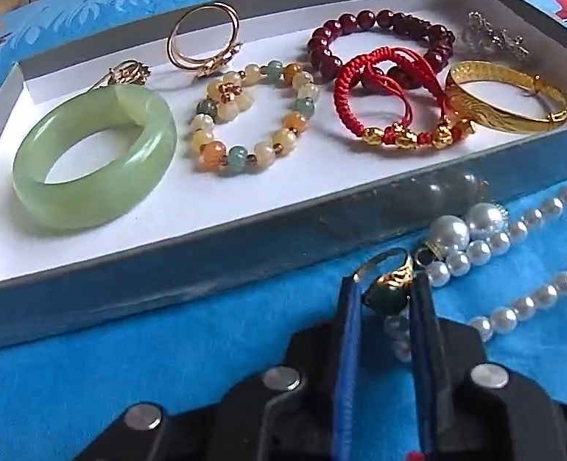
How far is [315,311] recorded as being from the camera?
13.7 cm

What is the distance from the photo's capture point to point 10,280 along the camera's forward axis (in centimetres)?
11.8

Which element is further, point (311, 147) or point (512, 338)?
point (311, 147)

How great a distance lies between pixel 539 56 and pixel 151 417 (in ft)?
0.77

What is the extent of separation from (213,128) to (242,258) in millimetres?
88

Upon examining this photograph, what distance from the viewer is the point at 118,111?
0.20 meters

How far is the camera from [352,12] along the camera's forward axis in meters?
0.25

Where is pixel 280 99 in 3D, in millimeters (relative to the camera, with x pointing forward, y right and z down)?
(208, -2, -61)

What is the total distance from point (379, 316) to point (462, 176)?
0.164 feet

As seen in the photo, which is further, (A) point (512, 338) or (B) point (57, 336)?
(B) point (57, 336)

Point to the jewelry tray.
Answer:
[270,227]

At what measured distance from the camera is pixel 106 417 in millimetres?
123

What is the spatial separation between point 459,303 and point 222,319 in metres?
0.07

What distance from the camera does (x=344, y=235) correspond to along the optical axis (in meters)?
0.14

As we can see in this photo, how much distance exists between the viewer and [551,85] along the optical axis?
0.18 m

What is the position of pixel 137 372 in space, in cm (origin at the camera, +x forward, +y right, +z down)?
(13.2, -4.7, 4.4)

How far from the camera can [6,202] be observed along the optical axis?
0.19 m

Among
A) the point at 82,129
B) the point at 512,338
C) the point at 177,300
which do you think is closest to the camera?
the point at 512,338
